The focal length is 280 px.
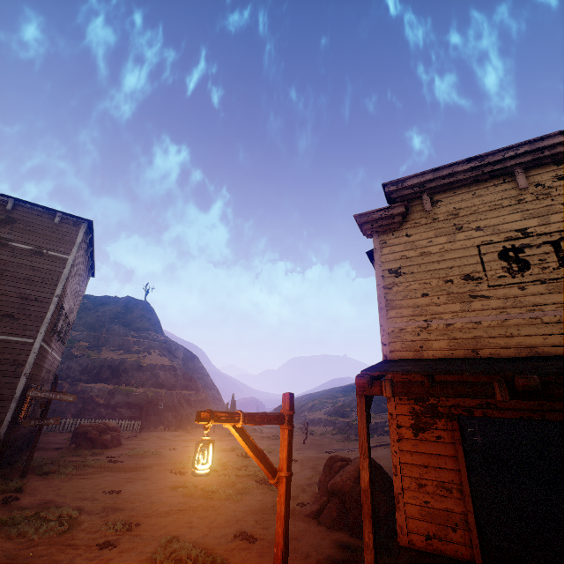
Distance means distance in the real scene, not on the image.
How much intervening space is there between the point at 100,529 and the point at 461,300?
1056 centimetres

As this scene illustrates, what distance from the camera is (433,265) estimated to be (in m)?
6.66

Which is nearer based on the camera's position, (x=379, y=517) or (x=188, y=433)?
(x=379, y=517)

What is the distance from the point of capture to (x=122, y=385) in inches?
1221

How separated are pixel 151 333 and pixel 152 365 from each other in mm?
16671

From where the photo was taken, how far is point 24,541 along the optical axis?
6.53 m

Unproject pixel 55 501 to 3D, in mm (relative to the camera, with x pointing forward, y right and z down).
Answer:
(8891, -7154, 6932)

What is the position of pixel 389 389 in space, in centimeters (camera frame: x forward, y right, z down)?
(425, 161, 161)

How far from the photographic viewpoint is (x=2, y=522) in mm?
7250

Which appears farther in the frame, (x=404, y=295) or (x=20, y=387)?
(x=20, y=387)

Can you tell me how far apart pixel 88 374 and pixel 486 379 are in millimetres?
37341

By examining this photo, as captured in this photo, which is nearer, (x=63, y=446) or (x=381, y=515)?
(x=381, y=515)

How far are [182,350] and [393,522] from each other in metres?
50.9

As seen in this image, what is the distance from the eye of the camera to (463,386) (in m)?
3.85

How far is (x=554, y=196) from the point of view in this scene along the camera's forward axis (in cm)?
599

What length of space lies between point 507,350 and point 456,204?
3537 millimetres

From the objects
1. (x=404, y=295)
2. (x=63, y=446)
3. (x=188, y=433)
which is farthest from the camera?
(x=188, y=433)

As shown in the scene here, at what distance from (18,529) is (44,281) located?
9375 mm

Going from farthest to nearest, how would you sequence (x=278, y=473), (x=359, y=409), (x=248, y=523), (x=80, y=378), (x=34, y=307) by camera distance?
(x=80, y=378) > (x=34, y=307) > (x=248, y=523) > (x=359, y=409) > (x=278, y=473)

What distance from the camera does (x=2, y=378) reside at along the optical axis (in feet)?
36.1

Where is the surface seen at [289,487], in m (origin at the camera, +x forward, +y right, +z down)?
(4.18, 0.11, 3.05)

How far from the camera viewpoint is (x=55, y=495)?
9.27 meters

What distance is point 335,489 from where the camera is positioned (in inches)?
345
